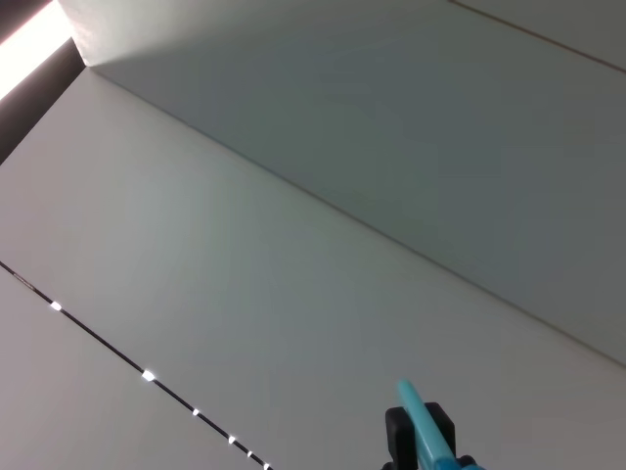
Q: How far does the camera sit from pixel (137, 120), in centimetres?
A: Depth: 100.8 centimetres.
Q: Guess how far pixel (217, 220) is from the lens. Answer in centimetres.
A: Roughly 91.1 centimetres from the viewpoint.
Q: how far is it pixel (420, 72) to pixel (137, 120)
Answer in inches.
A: Somewhere around 23.7 inches.
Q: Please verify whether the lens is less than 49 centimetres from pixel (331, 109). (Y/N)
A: N
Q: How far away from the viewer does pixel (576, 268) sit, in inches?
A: Approximately 25.3 inches.
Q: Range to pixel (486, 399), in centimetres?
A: About 74.5 centimetres.
